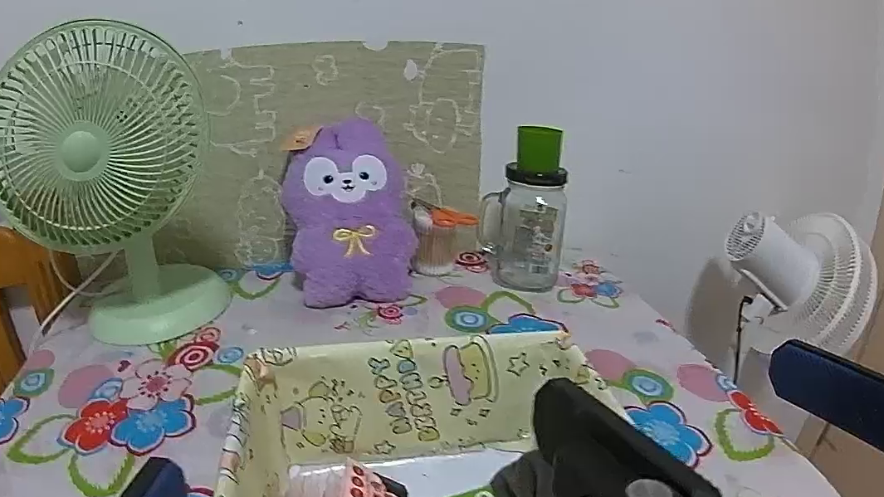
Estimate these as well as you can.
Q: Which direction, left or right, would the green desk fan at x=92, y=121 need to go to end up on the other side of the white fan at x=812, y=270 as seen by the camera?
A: Right.
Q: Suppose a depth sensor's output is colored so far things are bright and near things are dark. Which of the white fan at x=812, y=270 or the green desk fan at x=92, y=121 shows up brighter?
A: The white fan.
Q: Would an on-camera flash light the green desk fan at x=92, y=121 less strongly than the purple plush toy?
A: No.
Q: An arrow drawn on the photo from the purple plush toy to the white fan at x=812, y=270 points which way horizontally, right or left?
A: Right.
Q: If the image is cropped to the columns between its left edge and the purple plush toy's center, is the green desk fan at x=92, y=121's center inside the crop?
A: Yes.
